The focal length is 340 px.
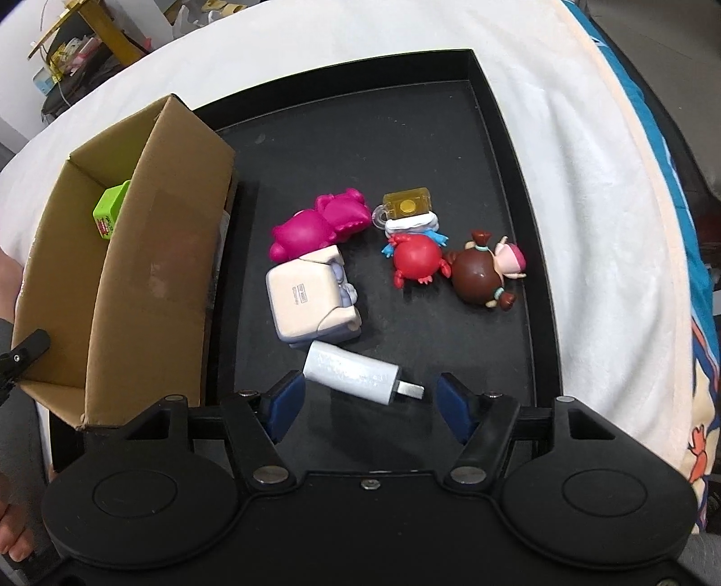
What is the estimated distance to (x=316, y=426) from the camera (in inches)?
7.50

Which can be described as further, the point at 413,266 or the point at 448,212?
the point at 448,212

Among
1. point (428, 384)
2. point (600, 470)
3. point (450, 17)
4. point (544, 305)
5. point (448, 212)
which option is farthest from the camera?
point (450, 17)

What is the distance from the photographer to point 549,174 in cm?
20.4

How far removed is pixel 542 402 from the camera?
0.537 ft

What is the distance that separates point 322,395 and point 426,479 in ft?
0.477

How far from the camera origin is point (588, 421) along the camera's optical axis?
0.072m

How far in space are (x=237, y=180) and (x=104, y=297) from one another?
0.523 ft

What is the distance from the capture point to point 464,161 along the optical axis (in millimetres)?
215

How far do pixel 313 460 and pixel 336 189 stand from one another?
180 mm

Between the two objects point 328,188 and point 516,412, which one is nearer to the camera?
point 516,412

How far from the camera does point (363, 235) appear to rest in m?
0.214

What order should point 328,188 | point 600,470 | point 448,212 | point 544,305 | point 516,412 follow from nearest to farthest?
point 600,470
point 516,412
point 544,305
point 448,212
point 328,188

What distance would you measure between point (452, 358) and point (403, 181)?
121 mm

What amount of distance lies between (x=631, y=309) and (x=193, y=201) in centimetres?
27.4

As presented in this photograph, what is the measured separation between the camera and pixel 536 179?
20.6cm

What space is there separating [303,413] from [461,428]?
122mm

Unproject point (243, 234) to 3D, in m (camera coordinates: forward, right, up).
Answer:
(0.232, -0.093, 0.047)

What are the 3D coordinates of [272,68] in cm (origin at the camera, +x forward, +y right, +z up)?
(30.5, -11.1, 26.1)

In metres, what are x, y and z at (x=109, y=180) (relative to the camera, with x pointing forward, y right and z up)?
(0.205, -0.218, 0.098)

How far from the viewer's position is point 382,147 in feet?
0.754

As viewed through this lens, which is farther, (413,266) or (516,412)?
(413,266)

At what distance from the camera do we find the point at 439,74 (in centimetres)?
23.0
